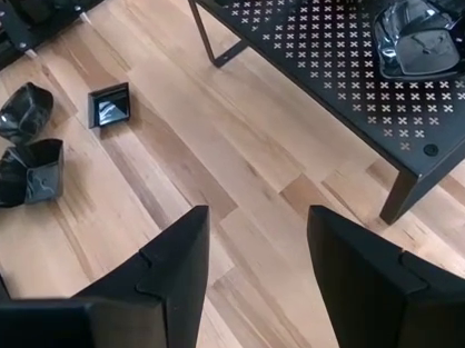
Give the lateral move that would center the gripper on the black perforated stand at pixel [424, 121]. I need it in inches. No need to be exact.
right 5
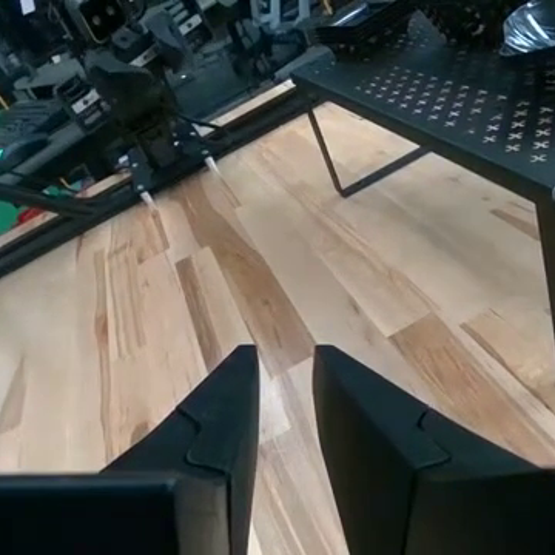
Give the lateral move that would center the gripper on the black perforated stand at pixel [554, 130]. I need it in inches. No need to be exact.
right 5
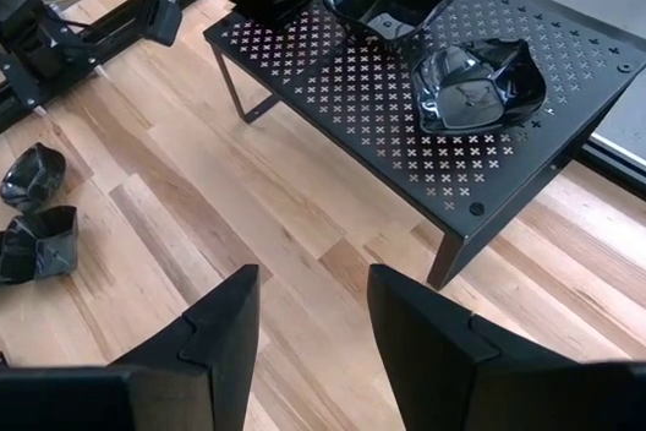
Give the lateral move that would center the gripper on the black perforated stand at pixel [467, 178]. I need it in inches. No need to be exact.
right 5
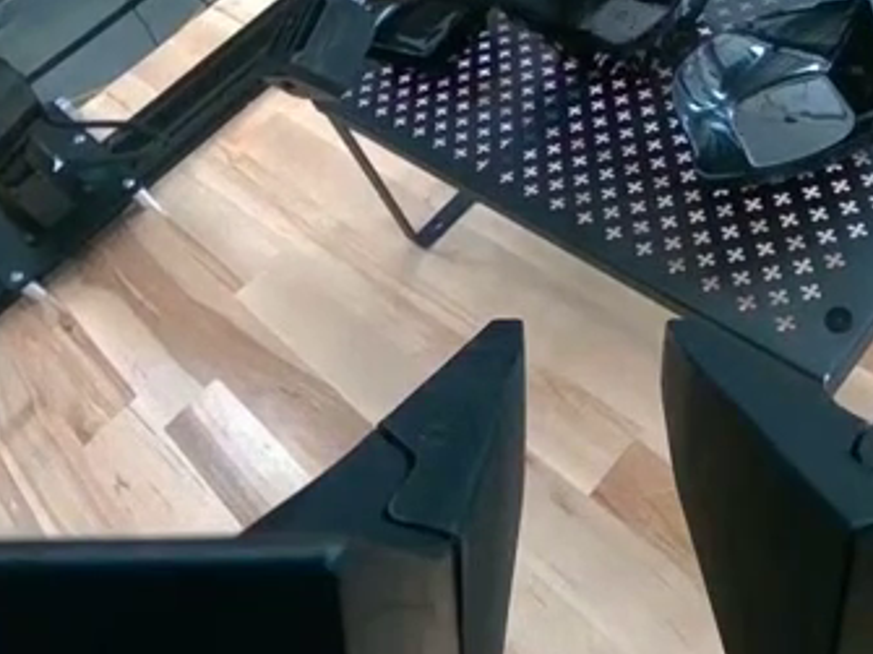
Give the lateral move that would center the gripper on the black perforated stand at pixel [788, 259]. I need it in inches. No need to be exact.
right 3
